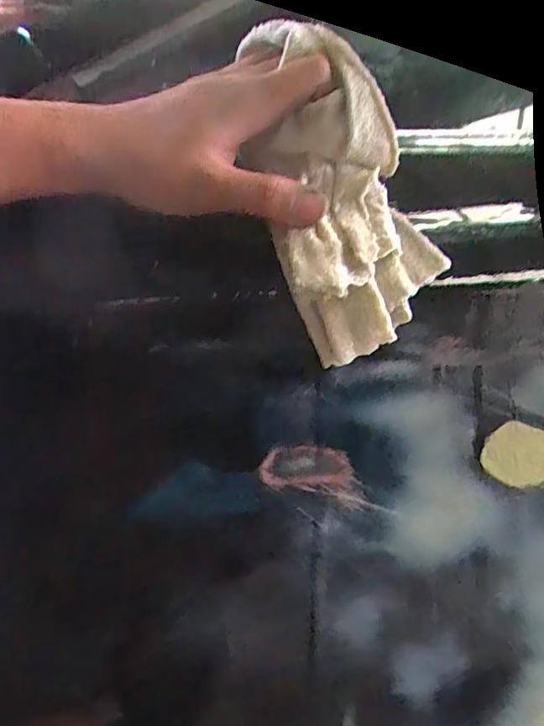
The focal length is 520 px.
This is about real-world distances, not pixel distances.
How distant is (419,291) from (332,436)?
0.098m

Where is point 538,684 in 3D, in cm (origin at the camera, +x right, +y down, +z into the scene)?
(15.8, 19.0, 30.5)

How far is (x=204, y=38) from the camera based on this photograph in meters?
0.437

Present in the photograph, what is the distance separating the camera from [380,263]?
0.288 meters

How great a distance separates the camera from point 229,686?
18.47 inches

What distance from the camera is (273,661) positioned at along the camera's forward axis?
0.474 metres

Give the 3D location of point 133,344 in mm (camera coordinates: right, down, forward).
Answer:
(-81, -11, 303)

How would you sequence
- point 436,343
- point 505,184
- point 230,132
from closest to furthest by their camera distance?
point 230,132, point 436,343, point 505,184

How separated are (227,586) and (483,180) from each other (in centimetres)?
41.1

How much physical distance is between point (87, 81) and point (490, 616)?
46.3cm

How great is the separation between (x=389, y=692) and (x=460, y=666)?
0.146 ft

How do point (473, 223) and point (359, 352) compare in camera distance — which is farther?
point (473, 223)

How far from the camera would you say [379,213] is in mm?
304

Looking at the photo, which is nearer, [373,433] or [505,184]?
[373,433]

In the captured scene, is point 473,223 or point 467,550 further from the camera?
point 473,223

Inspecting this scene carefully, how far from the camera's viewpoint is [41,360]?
1.017 ft

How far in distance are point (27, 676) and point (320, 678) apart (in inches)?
10.63

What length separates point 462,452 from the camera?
30.8cm

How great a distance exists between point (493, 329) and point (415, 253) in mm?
67

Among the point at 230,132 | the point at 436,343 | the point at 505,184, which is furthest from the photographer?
the point at 505,184

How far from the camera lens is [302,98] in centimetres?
28.8

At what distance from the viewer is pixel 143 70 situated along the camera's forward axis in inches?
16.26

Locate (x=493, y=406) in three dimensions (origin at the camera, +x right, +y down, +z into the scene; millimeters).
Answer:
(134, 26, 312)
